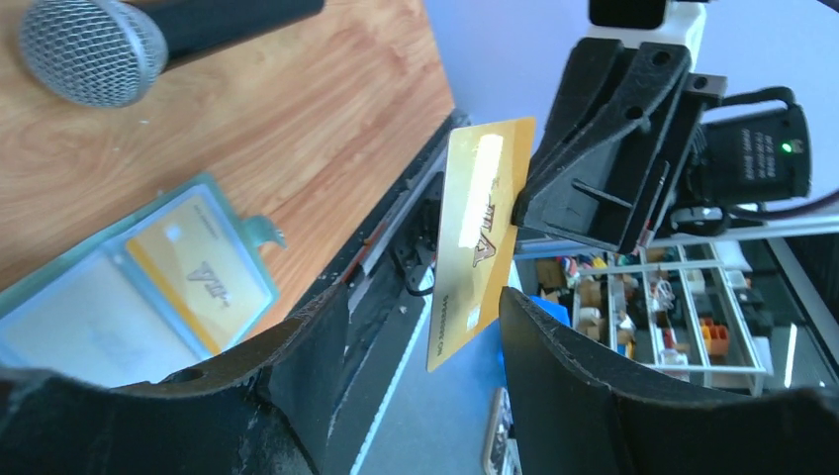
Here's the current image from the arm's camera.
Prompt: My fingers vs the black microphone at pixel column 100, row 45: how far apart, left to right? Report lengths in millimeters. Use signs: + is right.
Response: -140

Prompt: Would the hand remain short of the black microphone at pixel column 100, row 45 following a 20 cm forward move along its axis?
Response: No.

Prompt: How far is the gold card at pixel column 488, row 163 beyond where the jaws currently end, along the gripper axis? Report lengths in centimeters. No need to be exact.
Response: 3

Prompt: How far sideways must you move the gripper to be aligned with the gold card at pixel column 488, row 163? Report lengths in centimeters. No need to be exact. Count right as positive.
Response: 2

